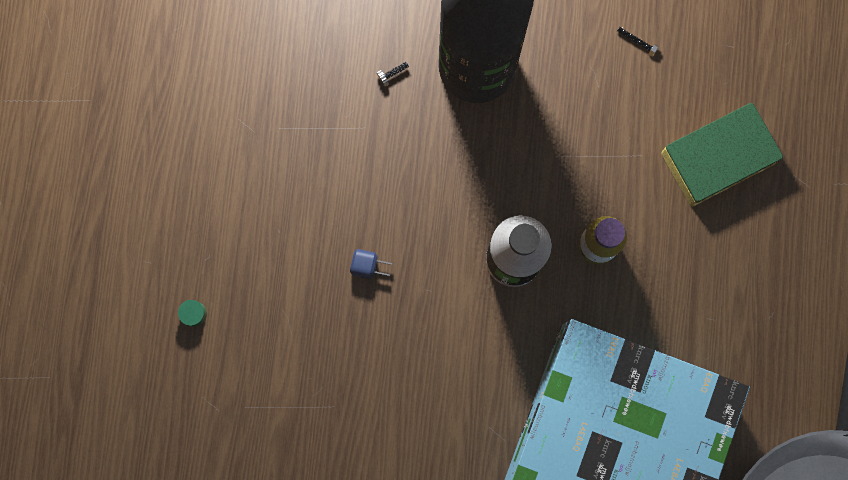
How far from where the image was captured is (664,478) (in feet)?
4.066

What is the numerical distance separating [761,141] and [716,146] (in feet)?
0.164

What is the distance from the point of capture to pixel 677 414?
1249 mm

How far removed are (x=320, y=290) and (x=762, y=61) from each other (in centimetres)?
56.3

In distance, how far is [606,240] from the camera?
1.281 metres

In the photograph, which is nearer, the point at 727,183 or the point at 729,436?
the point at 729,436

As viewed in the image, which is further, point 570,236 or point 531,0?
point 570,236

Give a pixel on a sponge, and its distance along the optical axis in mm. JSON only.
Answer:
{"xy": [721, 154], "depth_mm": 1356}

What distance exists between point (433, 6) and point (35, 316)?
1.850 ft

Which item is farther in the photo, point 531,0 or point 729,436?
point 729,436

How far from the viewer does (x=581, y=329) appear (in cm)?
126.1

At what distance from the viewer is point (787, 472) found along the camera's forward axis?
1.334 m

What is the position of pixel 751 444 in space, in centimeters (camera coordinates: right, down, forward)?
(35.5, 22.2, 134.2)

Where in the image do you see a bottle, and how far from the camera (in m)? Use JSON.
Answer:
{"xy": [602, 240], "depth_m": 1.281}

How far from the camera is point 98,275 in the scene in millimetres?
1369

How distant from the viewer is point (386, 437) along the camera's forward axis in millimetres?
1343

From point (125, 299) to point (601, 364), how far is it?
1.720 ft

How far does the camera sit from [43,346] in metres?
1.357

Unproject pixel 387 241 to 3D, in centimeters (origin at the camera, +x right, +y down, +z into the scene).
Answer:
(-4.1, 0.2, 137.4)
